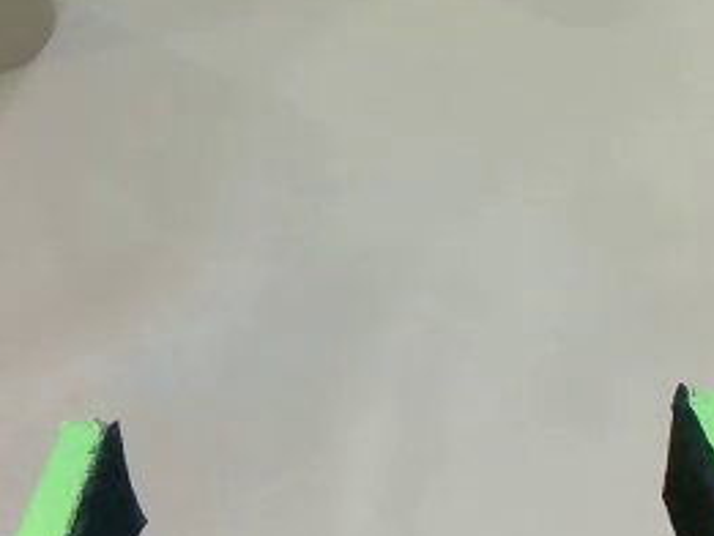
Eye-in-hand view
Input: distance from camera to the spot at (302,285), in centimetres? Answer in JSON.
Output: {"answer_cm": 46.4}
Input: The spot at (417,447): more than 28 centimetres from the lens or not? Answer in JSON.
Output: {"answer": true}
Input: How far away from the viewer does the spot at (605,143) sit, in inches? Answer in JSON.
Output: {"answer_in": 19.4}
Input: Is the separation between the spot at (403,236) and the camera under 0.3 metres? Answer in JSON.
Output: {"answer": false}
